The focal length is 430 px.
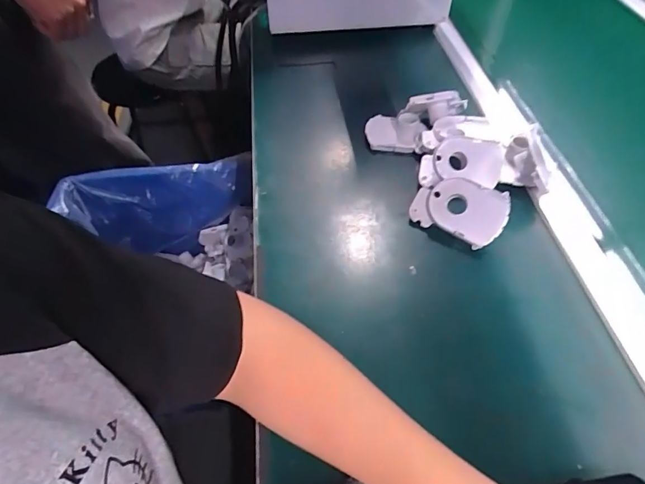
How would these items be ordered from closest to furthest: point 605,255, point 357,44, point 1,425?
point 1,425
point 605,255
point 357,44

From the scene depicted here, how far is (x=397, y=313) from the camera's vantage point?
0.453m

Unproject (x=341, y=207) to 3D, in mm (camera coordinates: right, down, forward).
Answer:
(25, -44, 542)

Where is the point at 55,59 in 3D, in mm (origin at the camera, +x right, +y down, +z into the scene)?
(-423, -289, 676)

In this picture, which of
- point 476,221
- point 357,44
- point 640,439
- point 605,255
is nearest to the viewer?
point 640,439

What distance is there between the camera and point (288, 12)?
0.762 m

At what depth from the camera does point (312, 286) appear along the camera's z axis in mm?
470

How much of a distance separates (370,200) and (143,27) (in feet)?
2.724

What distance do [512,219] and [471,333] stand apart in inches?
6.67

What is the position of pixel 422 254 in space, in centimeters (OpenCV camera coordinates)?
(11.3, 1.4, 48.2)

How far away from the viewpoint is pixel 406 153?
0.585m

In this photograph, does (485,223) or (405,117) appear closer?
(485,223)

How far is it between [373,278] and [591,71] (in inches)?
40.92

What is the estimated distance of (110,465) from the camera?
9.34 inches

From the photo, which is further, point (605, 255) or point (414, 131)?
point (605, 255)

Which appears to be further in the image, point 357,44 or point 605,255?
point 357,44

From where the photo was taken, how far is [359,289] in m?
0.462

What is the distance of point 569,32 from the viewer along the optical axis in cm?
107.6

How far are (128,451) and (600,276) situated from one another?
0.712 meters

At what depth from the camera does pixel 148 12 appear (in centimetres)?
100.3

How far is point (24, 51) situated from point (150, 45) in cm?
44.9

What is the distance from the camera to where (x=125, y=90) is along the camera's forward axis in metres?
1.145

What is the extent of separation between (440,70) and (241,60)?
1.569 ft
